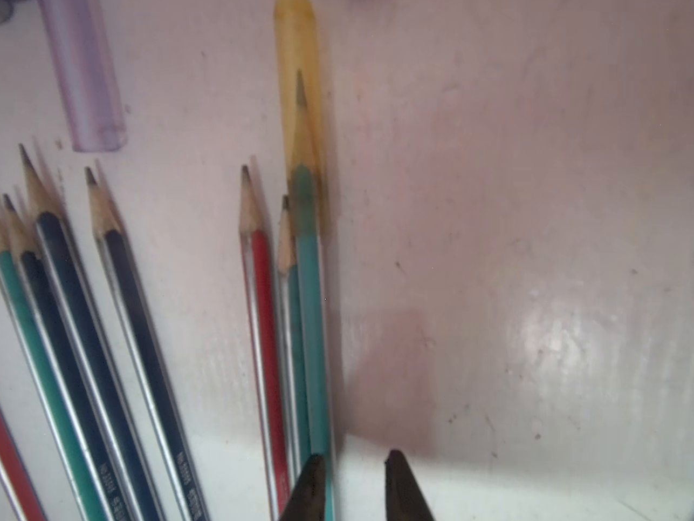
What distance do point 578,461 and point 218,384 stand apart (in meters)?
0.107

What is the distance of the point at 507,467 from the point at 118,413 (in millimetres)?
127

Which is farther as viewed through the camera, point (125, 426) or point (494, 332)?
point (125, 426)

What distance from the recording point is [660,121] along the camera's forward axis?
0.073m

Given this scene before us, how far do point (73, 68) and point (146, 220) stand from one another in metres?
0.040

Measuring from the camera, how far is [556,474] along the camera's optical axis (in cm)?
9.7

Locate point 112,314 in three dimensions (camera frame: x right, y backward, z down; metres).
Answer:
(-0.074, -0.118, 0.016)

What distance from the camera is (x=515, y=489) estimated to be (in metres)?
0.101

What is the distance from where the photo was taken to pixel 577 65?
2.91 inches

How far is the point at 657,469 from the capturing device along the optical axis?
91 millimetres

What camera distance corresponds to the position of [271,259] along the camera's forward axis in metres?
0.101

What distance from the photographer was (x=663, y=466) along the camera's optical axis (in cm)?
9.0

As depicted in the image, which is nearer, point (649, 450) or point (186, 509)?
point (649, 450)

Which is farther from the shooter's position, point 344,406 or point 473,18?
point 344,406

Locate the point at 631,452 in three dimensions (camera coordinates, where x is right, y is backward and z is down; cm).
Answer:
(7.4, -9.1, 4.7)

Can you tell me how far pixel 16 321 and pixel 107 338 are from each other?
0.032 metres

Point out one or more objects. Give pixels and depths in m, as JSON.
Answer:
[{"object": "yellow cover", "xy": [298, 44], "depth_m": 0.085}, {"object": "green pencil", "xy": [313, 336], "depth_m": 0.101}]

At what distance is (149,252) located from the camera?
0.109 m
